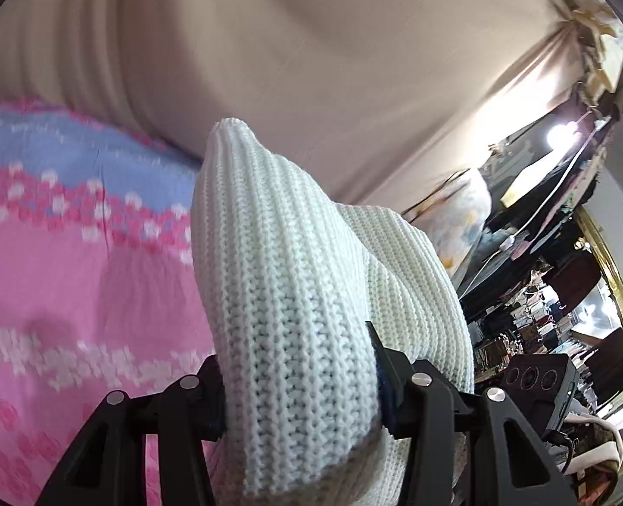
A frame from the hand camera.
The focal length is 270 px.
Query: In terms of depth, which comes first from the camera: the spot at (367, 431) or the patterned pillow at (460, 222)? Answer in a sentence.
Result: In the comparison between the spot at (367, 431) and the patterned pillow at (460, 222), the closer to the camera is the spot at (367, 431).
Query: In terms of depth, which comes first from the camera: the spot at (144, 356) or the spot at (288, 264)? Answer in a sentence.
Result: In the comparison between the spot at (144, 356) and the spot at (288, 264), the closer to the camera is the spot at (288, 264).
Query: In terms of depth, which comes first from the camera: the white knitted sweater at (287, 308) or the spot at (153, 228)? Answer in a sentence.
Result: In the comparison between the white knitted sweater at (287, 308) and the spot at (153, 228), the closer to the camera is the white knitted sweater at (287, 308).
